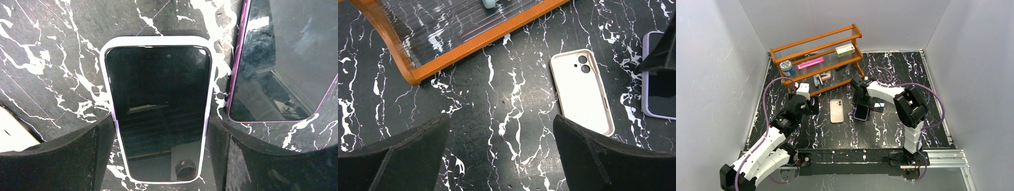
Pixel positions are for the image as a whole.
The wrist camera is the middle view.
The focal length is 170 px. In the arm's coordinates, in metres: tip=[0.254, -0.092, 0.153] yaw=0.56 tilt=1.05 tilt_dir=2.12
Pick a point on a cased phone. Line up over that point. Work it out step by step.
Cased phone: at (657, 91)
Going straight down, the gripper lands at: (500, 122)
Offset right in the image ≈ 0.260 m
Offset up in the image ≈ 0.049 m
Image right, in the arm's axes = (cos(yaw), sin(yaw)) = (cos(0.56), sin(0.56)) = (0.847, 0.531)
Image up, in the arm's axes = (-sin(yaw), cos(yaw)) = (-0.531, 0.847)
Move = offset right · image right + offset up · image up = 0.260 · (0.847, 0.531) + 0.049 · (-0.531, 0.847) = (0.194, 0.180) m
Goal = tip + move = (0.254, -0.092) + (0.194, 0.180) = (0.448, 0.088) m
Distance to move = √(0.194² + 0.180²) = 0.265 m
Lined up before the move (within 0.02 m)? 0.265 ≥ 0.02, so no
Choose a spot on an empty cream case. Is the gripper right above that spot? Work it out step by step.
Empty cream case: at (581, 91)
Going straight down, the gripper lands at: (500, 122)
Offset right in the image ≈ 0.138 m
Offset up in the image ≈ 0.051 m
Image right, in the arm's axes = (cos(yaw), sin(yaw)) = (cos(0.56), sin(0.56)) = (0.847, 0.531)
Image up, in the arm's axes = (-sin(yaw), cos(yaw)) = (-0.531, 0.847)
Move = offset right · image right + offset up · image up = 0.138 · (0.847, 0.531) + 0.051 · (-0.531, 0.847) = (0.090, 0.116) m
Goal = tip + move = (0.254, -0.092) + (0.090, 0.116) = (0.344, 0.024) m
Distance to move = √(0.090² + 0.116²) = 0.147 m
Lined up (within 0.02 m)? 0.147 ≥ 0.02, so no
